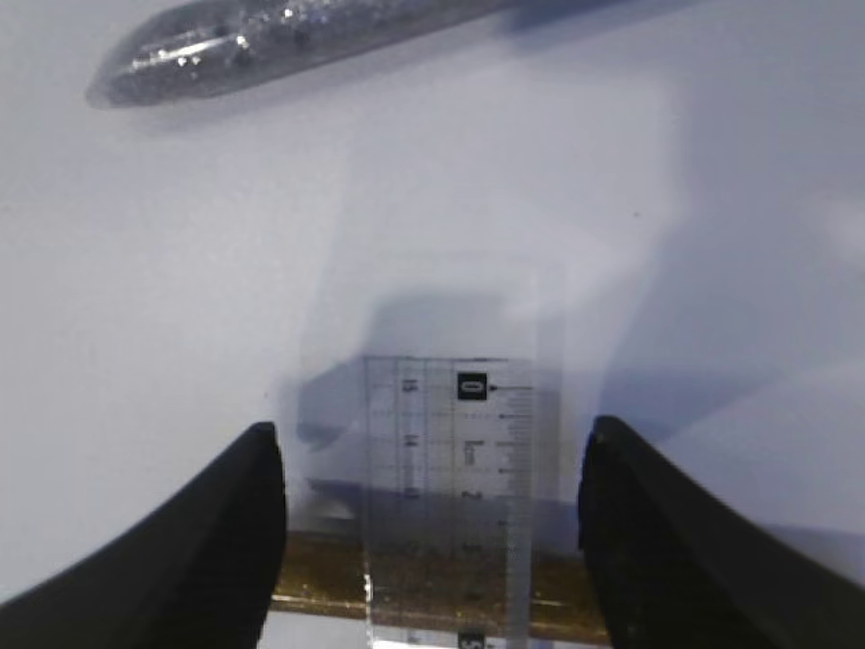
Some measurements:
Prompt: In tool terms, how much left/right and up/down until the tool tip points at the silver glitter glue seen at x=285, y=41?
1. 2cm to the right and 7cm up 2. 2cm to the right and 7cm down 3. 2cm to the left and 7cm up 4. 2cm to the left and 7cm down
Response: 3.

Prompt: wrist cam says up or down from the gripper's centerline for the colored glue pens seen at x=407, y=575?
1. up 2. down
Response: 2.

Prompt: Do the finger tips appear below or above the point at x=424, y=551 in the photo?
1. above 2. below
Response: 1.

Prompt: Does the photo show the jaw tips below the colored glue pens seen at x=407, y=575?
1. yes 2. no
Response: 2.

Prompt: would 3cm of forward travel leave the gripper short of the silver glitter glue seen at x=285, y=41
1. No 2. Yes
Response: 1.

